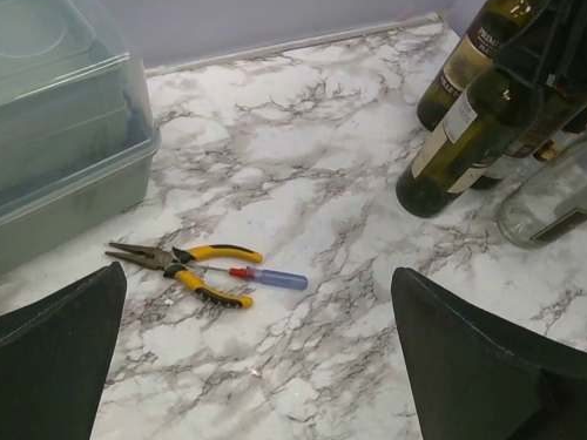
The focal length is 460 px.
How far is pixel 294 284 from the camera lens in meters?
0.51

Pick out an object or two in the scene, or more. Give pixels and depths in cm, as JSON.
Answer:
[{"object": "toolbox", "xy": [6, 144], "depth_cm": 32.8}]

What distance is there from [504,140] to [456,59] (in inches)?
7.19

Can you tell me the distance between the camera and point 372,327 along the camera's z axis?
1.680ft

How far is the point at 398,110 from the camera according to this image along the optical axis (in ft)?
2.29

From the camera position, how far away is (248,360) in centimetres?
46.1

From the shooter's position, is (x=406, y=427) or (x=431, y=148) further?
(x=431, y=148)

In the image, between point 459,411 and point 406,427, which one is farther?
point 406,427

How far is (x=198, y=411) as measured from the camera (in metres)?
0.43

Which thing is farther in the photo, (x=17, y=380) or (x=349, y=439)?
(x=349, y=439)

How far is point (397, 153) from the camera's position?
2.142 ft

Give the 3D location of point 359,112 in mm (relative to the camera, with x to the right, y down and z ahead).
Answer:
(96, -158, 676)

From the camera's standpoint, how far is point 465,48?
22.92 inches

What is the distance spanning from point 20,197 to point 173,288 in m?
0.17

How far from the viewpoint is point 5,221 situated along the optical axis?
1.179ft

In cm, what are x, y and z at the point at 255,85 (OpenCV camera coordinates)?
(-5.5, -19.2, 65.3)

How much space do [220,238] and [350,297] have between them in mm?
162

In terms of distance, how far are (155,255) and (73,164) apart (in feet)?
0.44
